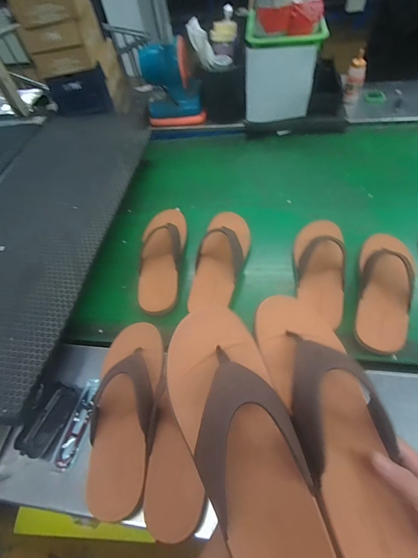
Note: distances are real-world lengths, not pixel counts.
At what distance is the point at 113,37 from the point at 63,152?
173.3cm

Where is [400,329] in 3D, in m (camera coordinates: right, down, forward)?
(0.336, 0.088, 0.518)

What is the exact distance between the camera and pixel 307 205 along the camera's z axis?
29.65 inches

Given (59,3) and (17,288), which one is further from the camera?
(59,3)

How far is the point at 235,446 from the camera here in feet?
0.943

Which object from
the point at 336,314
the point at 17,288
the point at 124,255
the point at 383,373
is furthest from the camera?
the point at 124,255

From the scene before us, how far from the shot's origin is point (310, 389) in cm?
28.5

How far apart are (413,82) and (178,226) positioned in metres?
1.014

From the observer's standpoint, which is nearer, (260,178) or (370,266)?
(370,266)

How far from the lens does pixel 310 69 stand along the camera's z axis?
2.570 ft

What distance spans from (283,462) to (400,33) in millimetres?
1428

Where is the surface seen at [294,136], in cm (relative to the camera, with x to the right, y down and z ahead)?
(25.7, -42.9, 89.4)

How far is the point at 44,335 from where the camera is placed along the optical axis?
53.8 cm

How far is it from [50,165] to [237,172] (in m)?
0.527

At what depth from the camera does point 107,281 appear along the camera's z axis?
69.4 cm

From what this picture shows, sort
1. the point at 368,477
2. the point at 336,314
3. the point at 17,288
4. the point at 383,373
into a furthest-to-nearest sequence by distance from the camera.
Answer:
the point at 17,288 → the point at 336,314 → the point at 383,373 → the point at 368,477

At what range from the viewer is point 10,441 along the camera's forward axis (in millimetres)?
491

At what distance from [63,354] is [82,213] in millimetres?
334

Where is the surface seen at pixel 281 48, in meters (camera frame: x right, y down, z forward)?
(0.185, -0.590, 0.759)

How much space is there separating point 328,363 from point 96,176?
0.740 meters

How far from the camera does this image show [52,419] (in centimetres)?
50.0

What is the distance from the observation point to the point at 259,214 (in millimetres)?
741
